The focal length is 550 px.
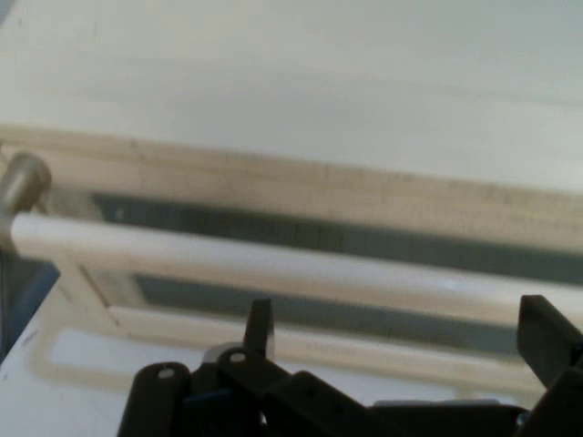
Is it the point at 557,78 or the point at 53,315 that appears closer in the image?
the point at 557,78

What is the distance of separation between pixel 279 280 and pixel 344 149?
0.072 m

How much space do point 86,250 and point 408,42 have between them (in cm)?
19.7

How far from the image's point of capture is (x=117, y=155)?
0.284 meters

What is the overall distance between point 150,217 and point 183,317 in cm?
16.4

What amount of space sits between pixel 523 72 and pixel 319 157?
0.118 metres

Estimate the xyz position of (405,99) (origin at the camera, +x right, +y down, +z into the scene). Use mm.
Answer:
(58, -60, 282)

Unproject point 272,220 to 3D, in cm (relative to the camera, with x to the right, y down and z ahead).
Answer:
(-1.1, 0.2, 31.1)

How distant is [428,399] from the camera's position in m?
0.522

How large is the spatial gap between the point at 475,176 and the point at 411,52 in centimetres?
7.8

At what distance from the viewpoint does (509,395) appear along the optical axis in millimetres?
502

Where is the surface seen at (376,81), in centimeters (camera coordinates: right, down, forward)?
(4.4, -7.1, 28.7)

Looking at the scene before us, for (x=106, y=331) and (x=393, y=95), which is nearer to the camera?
(x=393, y=95)

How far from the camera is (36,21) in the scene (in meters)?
0.305

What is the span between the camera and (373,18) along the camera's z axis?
30.4 centimetres

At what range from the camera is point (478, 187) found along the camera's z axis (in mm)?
267

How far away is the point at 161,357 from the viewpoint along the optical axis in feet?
1.759

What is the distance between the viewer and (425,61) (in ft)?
0.957

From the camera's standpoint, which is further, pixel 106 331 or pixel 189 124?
pixel 106 331

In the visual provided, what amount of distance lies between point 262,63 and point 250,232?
3.83 inches

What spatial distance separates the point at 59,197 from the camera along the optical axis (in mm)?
324
